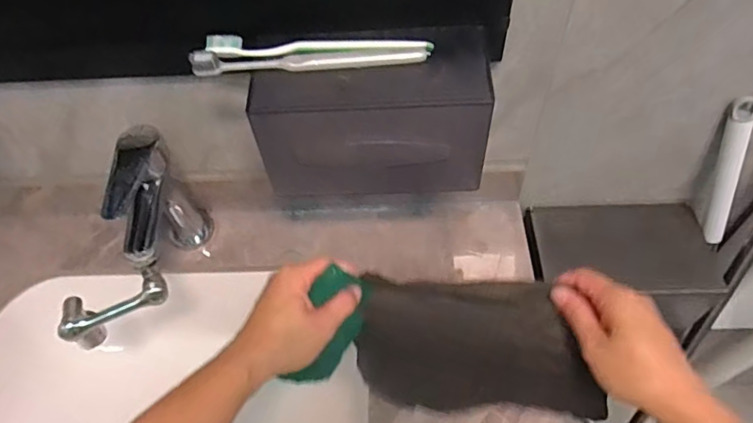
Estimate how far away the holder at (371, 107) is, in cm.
43.9
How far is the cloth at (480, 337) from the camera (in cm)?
44.1
